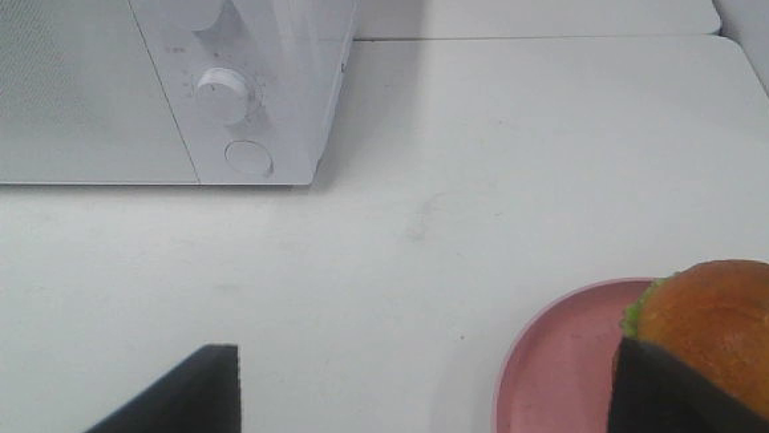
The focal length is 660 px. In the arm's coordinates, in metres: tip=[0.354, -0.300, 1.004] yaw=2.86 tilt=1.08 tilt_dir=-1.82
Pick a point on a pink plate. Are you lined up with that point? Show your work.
Pink plate: pixel (558, 431)
Spot straight below the gripper: below the image
Error right in the image: about 0.071 m
Error up in the image: about 0.109 m
Image right, in the arm's axes = (cos(yaw), sin(yaw)) = (cos(2.86), sin(2.86)) = (-0.961, 0.278)
Image up, in the arm's axes = (-sin(yaw), cos(yaw)) = (-0.278, -0.961)
Move = error right * image right + error up * image up = 0.071 * (-0.961, 0.278) + 0.109 * (-0.278, -0.961) = (-0.099, -0.085) m
Goal = tip + move = (0.354, -0.300) + (-0.099, -0.085) = (0.255, -0.385) m
Length of the move = sqrt((-0.099)^2 + (-0.085)^2) = 0.130 m
Lined up (within 0.02 m)? 0.130 >= 0.02, so no
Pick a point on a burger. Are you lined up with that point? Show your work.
Burger: pixel (744, 324)
Spot straight below the gripper: below the image
Error right in the image: about 0.151 m
Error up in the image: about 0.119 m
Image right, in the arm's axes = (cos(yaw), sin(yaw)) = (cos(2.86), sin(2.86)) = (-0.961, 0.278)
Image up, in the arm's axes = (-sin(yaw), cos(yaw)) = (-0.278, -0.961)
Move = error right * image right + error up * image up = 0.151 * (-0.961, 0.278) + 0.119 * (-0.278, -0.961) = (-0.178, -0.072) m
Goal = tip + move = (0.354, -0.300) + (-0.178, -0.072) = (0.176, -0.372) m
Length of the move = sqrt((-0.178)^2 + (-0.072)^2) = 0.192 m
Lined up (within 0.02 m)? 0.192 >= 0.02, so no
